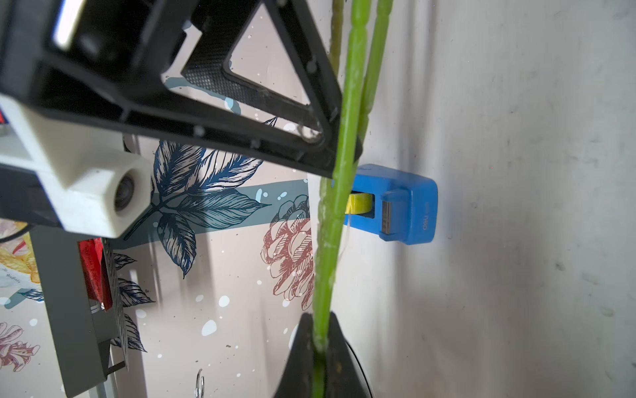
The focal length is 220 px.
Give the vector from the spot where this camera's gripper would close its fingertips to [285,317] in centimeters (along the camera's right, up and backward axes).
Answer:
(-7.7, -23.3, -45.8)

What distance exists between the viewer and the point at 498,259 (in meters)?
0.14

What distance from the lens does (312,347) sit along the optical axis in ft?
0.25

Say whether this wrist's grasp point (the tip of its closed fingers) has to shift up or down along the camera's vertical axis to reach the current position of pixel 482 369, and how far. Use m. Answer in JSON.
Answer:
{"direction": "down", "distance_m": 0.067}

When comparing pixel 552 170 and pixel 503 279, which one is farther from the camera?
pixel 503 279

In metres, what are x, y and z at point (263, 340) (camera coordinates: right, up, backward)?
(-0.128, -0.330, -0.541)

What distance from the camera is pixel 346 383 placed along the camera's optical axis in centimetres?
6.1

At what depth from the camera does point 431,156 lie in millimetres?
183

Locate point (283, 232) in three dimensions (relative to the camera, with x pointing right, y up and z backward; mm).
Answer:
(-80, -84, -532)

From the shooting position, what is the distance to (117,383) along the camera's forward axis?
1.370ft

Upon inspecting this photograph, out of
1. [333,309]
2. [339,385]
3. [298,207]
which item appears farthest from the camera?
[298,207]

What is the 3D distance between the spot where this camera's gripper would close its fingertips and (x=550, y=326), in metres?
0.13

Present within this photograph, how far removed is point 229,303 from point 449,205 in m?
0.50

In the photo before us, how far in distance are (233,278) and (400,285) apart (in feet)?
1.31

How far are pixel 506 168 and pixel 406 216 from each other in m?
0.07

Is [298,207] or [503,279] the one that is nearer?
[503,279]

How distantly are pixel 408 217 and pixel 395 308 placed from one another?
124 mm

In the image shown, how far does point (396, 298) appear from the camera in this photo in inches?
9.62

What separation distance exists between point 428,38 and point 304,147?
0.558 ft

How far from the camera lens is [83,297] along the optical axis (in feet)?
0.92

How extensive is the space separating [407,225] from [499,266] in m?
0.06

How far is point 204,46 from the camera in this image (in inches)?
4.22

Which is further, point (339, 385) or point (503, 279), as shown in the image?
point (503, 279)

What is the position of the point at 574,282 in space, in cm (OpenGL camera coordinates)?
(12.8, -4.1, -11.1)

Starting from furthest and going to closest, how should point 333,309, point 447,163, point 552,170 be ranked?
point 333,309
point 447,163
point 552,170

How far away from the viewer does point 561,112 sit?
0.11 metres

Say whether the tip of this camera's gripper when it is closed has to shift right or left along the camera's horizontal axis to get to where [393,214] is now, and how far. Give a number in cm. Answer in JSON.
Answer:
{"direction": "right", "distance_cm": 6.0}
